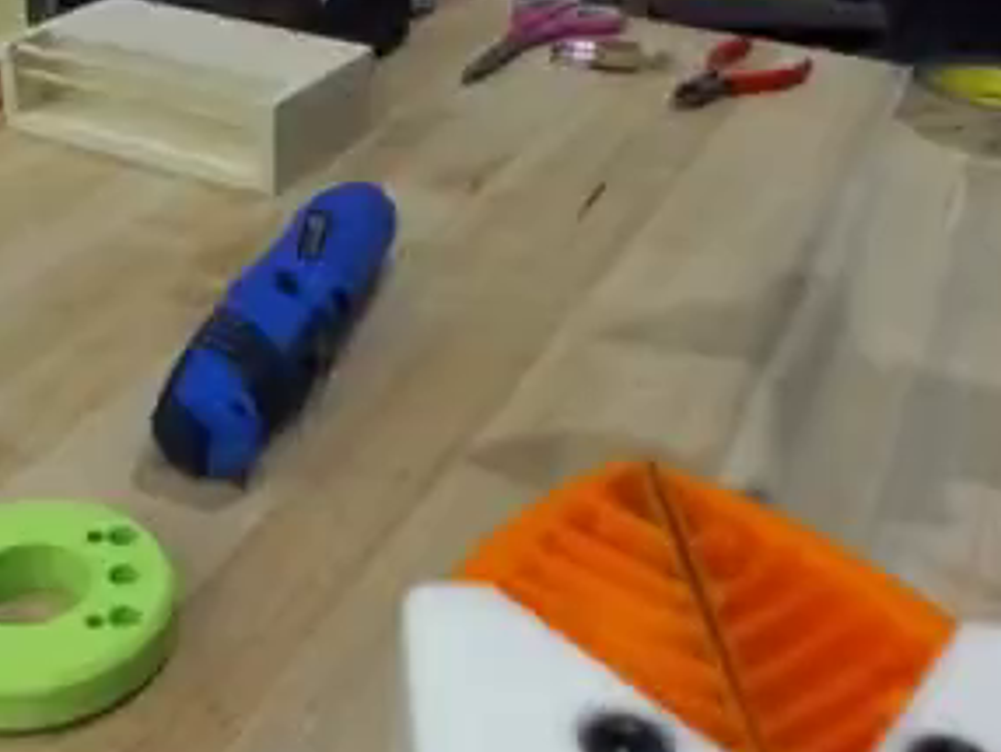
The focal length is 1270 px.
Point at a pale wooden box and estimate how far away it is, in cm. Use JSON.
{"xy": [225, 99], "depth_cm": 68.0}
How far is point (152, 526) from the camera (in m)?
0.445
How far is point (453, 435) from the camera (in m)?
0.499
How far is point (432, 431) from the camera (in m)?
0.501
